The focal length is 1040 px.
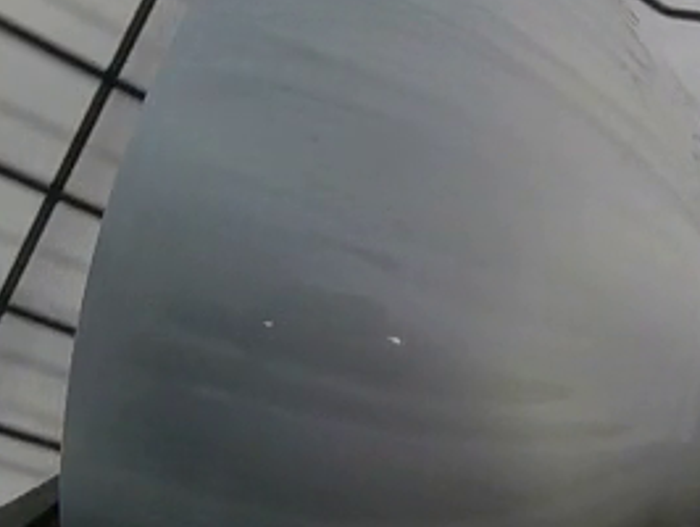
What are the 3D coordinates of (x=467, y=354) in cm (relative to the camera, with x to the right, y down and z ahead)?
(1.1, 0.9, 9.9)

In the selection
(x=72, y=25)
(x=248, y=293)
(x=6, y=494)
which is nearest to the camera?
(x=248, y=293)

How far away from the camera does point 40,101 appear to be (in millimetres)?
234

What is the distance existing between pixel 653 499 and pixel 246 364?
4.9 centimetres

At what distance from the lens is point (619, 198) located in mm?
107

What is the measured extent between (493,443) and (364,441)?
13 mm

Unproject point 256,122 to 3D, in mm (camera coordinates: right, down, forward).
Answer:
(-9, -13, 101)

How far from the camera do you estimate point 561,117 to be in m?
0.106

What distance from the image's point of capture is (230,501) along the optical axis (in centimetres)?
10.1

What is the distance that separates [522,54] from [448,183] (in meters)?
0.017

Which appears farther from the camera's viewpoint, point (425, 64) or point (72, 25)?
point (72, 25)

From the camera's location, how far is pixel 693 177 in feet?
0.379

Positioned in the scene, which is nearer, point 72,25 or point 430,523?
point 430,523

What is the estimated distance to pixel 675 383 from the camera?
11.1cm

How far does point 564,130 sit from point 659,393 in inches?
1.20

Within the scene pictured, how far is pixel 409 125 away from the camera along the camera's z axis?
0.101m

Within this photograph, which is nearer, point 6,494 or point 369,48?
point 369,48

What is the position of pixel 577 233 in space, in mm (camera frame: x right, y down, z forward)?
(23, -3, 104)

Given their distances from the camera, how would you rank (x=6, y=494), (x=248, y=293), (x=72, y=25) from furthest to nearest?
(x=6, y=494)
(x=72, y=25)
(x=248, y=293)

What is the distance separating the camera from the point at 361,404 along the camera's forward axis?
98 millimetres

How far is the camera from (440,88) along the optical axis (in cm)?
10.3

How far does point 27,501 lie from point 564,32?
0.079 m

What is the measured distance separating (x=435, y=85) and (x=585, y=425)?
0.038 meters
